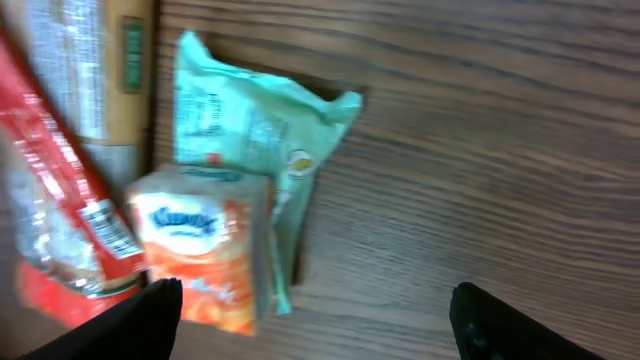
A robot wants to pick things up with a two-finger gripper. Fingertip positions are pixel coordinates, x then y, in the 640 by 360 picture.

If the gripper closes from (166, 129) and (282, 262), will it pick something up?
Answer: No

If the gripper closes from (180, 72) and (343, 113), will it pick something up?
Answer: No

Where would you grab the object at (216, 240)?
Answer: [[150, 168], [305, 232]]

